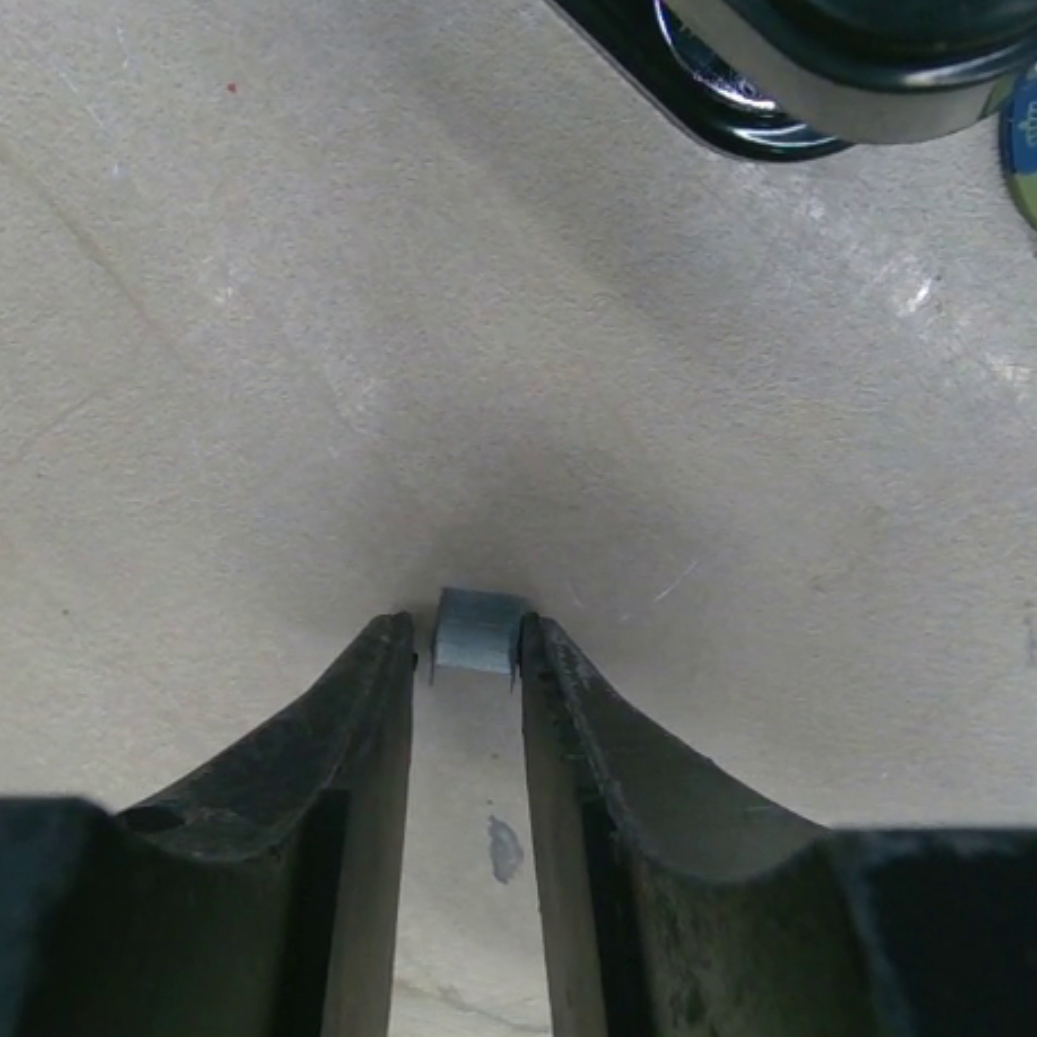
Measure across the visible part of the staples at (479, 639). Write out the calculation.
True size ~ 1.2 cm
Endpoints: (476, 670), (485, 593)
Size in the image = sqrt((485 - 476)**2 + (670 - 593)**2) = 78 px
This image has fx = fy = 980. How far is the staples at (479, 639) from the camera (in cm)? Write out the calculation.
Depth = focal length * true size / size in the image = 980 * 1.2 / 78 = 15.1 cm
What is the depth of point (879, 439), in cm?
13.4
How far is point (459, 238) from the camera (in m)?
0.127
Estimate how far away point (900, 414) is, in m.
0.132
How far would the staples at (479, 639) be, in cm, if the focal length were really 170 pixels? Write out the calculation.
Depth = focal length * true size / size in the image = 170 * 1.2 / 78 = 2.6 cm
